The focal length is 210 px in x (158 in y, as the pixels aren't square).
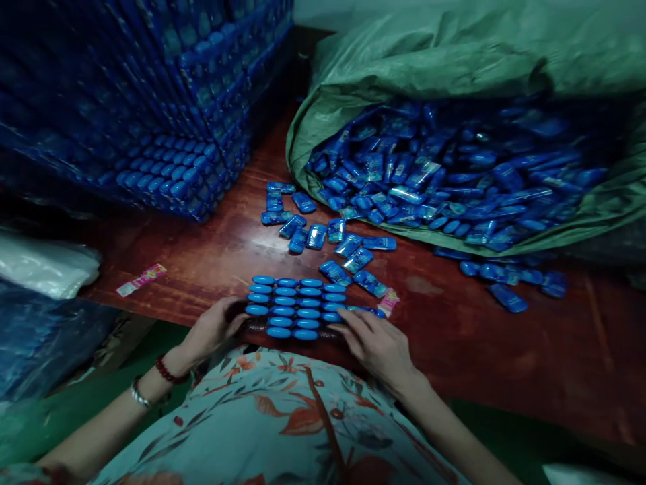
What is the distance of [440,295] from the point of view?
463 mm

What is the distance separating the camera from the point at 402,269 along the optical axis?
472 millimetres

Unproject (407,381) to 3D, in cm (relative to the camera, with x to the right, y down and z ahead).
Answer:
(10.2, 23.0, 28.8)

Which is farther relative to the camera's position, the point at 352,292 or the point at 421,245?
the point at 421,245

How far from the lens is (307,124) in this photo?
368 millimetres

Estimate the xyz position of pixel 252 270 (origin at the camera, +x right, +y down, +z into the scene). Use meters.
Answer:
(-0.142, 0.076, 0.408)

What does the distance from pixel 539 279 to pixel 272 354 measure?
0.552m

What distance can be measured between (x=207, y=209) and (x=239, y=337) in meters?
0.341

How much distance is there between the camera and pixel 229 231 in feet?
1.428

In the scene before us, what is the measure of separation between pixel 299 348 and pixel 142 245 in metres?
0.414

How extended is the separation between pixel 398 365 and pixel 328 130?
1.562 ft

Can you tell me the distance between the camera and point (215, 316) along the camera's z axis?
0.919 feet

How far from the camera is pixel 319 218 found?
1.623ft

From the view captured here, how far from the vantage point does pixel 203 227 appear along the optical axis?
1.386 feet

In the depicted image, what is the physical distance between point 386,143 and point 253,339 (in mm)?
554

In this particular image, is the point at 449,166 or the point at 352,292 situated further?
the point at 449,166

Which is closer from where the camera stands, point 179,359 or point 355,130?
point 179,359

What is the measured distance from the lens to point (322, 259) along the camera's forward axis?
1.473ft

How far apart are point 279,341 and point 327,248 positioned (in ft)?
0.809

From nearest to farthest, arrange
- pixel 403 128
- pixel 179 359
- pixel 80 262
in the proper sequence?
pixel 179 359
pixel 80 262
pixel 403 128

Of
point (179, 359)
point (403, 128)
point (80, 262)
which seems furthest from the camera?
point (403, 128)

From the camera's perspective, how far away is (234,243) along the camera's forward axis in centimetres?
42.5

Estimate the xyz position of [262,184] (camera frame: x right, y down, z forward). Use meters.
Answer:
(-0.150, -0.190, 0.504)
